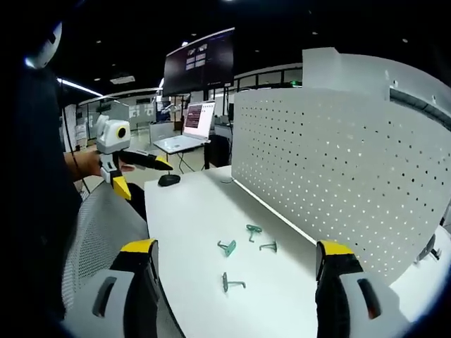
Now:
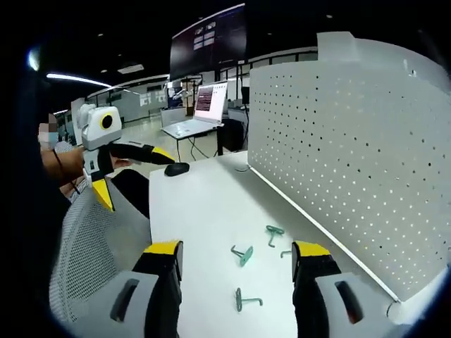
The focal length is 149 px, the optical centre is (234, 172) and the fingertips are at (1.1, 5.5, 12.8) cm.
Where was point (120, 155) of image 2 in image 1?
[127, 161]
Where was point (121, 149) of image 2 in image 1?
[128, 156]
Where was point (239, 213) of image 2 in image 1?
[223, 216]
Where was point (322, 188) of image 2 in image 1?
[299, 197]
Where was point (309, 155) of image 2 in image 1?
[287, 170]
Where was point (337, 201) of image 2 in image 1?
[313, 208]
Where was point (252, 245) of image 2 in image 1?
[234, 240]
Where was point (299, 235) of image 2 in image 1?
[276, 233]
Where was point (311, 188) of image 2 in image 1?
[291, 198]
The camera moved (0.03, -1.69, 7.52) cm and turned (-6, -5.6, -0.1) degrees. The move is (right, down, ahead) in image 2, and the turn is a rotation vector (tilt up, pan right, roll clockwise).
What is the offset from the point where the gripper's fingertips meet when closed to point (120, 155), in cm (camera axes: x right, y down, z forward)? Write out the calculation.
In image 1: (127, 161)
Lens distortion: too large to triangulate
Depth by eye ≈ 22.1 cm
Right of the camera ≈ -21.7 cm
Down from the camera ≈ -3.2 cm
Offset = (right, down, depth) − fingertips = (-21.7, -3.2, 22.1) − (1.1, 5.5, 12.8) = (-22.8, -8.7, 9.3) cm
Is that point where the fingertips would close? no
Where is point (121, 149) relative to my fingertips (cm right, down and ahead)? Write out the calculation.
In image 1: (128, 156)
Lens distortion: too large to triangulate
Depth by eye ≈ 21.6 cm
Right of the camera ≈ -20.9 cm
Down from the camera ≈ -4.3 cm
Offset = (right, down, depth) − fingertips = (-20.9, -4.3, 21.6) − (1.1, 5.5, 12.8) = (-22.0, -9.8, 8.8) cm
Is that point where the fingertips would close? no
